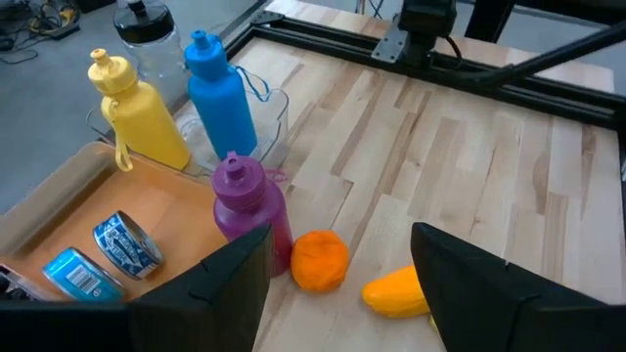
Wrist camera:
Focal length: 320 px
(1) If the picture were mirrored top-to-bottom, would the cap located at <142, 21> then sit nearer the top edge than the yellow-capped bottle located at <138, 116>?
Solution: no
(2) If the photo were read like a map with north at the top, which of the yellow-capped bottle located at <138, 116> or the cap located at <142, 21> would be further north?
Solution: the cap
